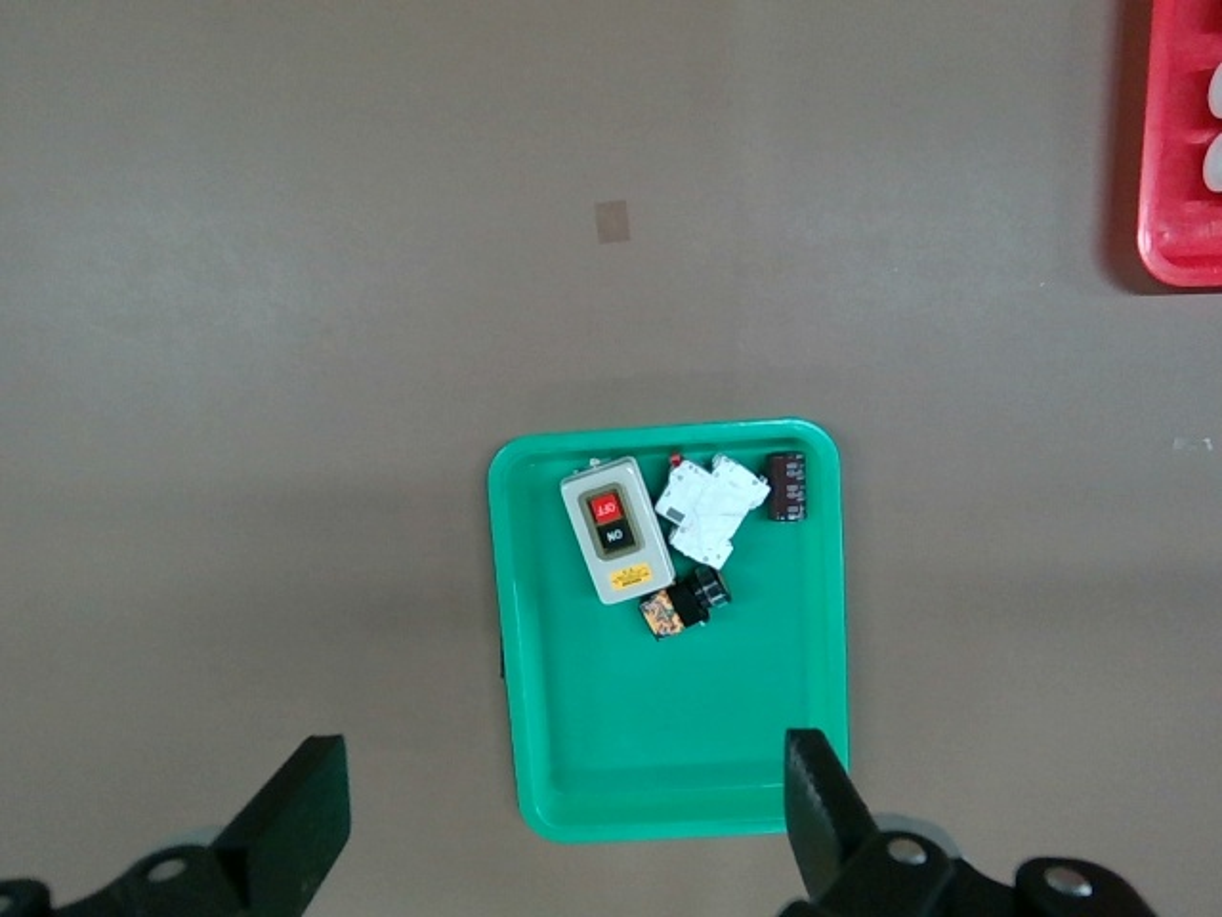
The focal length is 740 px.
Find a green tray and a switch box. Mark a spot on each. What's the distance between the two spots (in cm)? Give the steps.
Green tray: pixel (575, 765), depth ≈ 61.5 cm
Switch box: pixel (611, 535), depth ≈ 53.6 cm
Offset in the image plane ≈ 20.1 cm
Depth offset = 61.5 - 53.6 = 7.9 cm
Straight-line distance = √(offset in the image plane² + depth offset²) = √(20.1² + 7.9²) = 21.6 cm
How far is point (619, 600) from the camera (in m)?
0.545
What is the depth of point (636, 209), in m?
0.551
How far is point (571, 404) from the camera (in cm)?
57.3
